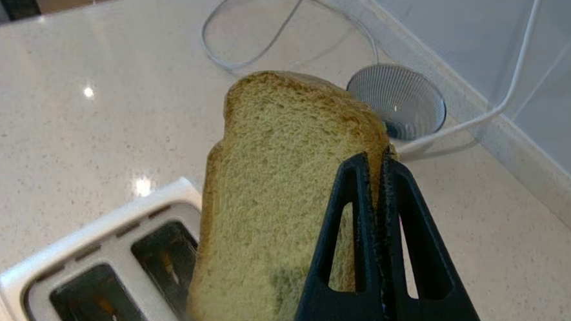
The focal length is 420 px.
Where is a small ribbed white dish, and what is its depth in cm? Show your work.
Pixel: (397, 100)
Edge pixels: (370, 65), (433, 134)
Apparent span = √((433 - 370)² + (134 - 65)²) = 93 px
Actual span ≈ 11.0 cm
Depth = focal length × actual span / apparent span = 420 × 11.0 / 93 = 49.7 cm
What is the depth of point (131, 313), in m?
0.202
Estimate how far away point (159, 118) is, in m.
0.466
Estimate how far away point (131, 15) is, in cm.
55.1
